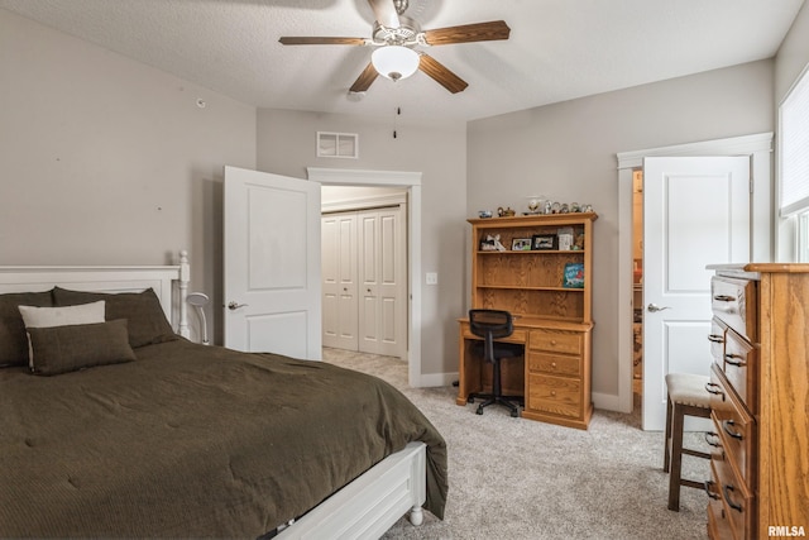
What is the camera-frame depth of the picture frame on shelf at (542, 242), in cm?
367.8
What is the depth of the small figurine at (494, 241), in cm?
388.9
